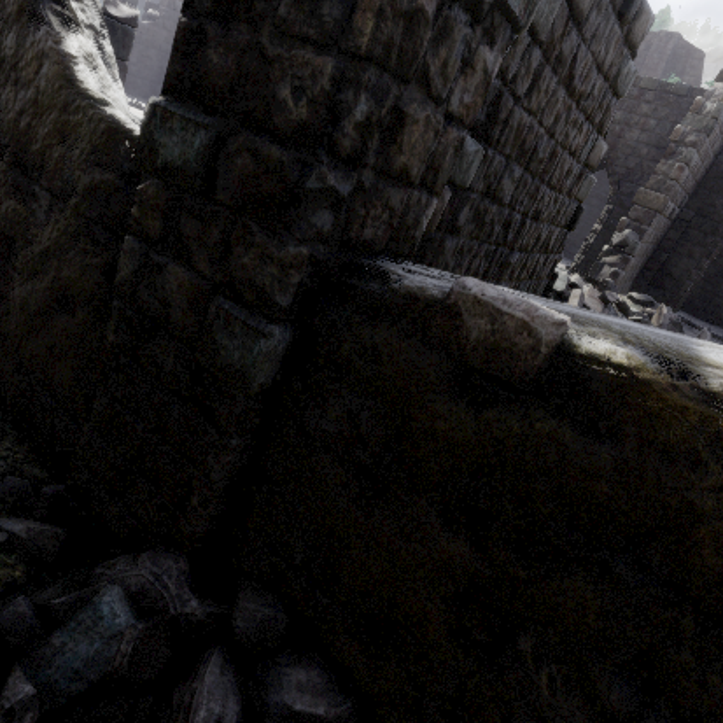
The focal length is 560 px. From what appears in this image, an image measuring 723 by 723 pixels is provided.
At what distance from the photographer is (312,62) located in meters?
2.57

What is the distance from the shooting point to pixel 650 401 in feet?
7.94

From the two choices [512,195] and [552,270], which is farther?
[552,270]

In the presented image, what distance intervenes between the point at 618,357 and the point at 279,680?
8.56 ft

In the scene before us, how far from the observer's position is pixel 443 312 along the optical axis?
109 inches

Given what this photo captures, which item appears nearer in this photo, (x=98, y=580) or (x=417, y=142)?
(x=417, y=142)

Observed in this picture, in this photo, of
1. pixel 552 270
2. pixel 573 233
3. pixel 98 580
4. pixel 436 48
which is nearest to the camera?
pixel 436 48

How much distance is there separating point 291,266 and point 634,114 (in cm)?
2089

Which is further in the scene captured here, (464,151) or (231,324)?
(464,151)

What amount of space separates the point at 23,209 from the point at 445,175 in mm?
3603

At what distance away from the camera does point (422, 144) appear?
126 inches

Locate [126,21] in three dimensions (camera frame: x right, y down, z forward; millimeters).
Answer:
(-3607, -5217, 8085)

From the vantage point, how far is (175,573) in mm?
3484

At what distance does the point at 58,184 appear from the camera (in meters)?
4.36

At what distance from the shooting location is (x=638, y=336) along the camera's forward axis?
106 inches

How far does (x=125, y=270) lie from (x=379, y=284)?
1694 mm

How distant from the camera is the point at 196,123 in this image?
2.95 m

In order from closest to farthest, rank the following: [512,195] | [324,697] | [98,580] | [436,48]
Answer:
[436,48] < [324,697] < [98,580] < [512,195]

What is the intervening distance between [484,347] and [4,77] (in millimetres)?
4825

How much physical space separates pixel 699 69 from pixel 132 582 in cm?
4463

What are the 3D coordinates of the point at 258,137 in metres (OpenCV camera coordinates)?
(-0.54, -1.15, 2.80)

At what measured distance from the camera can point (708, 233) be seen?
1901 cm

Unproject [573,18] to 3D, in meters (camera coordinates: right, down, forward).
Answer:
(1.79, -2.95, 4.90)
